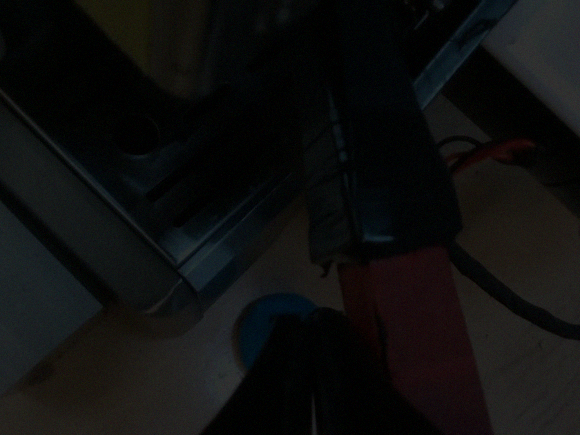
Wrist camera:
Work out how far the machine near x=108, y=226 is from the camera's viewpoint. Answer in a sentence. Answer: The estimated depth of the machine near x=108, y=226 from the camera is 22.7 cm.
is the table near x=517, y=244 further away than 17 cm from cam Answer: Yes
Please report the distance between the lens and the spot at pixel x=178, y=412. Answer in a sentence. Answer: The spot at pixel x=178, y=412 is at a depth of 27.3 cm.
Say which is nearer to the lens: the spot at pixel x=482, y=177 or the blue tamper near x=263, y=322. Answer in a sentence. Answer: Between the spot at pixel x=482, y=177 and the blue tamper near x=263, y=322, the one that comes first in depth is the blue tamper near x=263, y=322.
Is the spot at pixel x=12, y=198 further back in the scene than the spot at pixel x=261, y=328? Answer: No
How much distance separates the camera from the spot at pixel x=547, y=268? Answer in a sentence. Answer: The photo places the spot at pixel x=547, y=268 at a depth of 36.6 cm.
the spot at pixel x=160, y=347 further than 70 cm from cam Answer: No
